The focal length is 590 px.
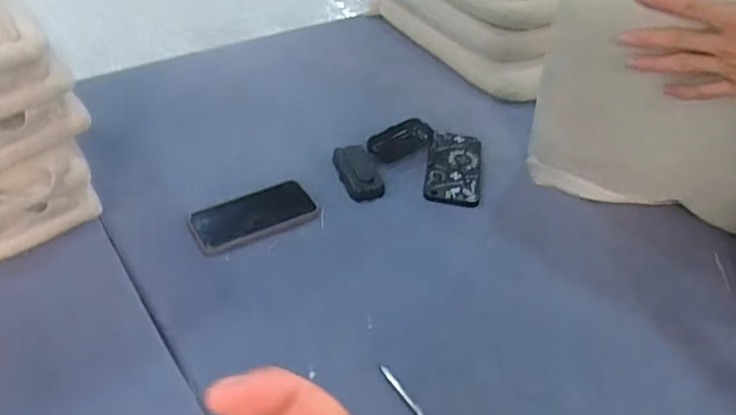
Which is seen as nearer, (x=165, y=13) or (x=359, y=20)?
(x=359, y=20)

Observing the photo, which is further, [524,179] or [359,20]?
[359,20]

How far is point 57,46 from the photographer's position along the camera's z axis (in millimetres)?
1348

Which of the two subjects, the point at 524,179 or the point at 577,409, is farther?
the point at 524,179

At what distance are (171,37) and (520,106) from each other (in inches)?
37.45

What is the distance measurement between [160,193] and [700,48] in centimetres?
66.8

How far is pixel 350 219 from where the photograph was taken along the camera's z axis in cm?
81.1

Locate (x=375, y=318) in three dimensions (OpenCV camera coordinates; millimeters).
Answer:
(8, 127, 680)

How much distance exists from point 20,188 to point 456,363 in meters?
0.523

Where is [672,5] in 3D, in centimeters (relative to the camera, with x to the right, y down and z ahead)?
(29.4, -19.5, 57.5)

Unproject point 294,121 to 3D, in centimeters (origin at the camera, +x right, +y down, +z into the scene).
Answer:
(-11.6, -13.6, 93.9)

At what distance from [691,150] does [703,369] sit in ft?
0.876

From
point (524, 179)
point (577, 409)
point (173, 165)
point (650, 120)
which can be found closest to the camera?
point (577, 409)

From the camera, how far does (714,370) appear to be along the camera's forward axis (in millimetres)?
677

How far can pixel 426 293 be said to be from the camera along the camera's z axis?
700 millimetres

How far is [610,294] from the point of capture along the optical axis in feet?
2.413

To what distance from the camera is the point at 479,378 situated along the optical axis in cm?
62.5

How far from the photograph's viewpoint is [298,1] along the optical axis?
5.738ft

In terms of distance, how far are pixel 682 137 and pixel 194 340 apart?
0.624m

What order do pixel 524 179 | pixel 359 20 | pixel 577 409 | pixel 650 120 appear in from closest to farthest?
1. pixel 577 409
2. pixel 650 120
3. pixel 524 179
4. pixel 359 20

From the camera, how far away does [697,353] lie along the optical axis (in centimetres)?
69.6

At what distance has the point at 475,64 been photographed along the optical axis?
1112mm

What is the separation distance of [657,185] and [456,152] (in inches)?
11.50
